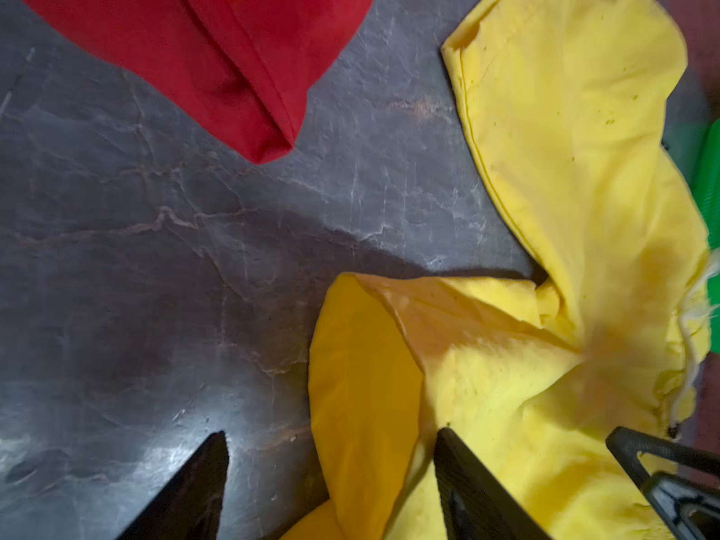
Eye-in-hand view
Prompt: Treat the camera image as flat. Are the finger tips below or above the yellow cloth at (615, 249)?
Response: Below

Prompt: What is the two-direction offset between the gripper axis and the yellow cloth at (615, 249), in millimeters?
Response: 285 mm to the right / 31 mm down

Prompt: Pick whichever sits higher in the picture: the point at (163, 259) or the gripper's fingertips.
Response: The point at (163, 259)

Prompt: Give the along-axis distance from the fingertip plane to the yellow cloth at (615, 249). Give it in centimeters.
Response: Approx. 21.6 cm

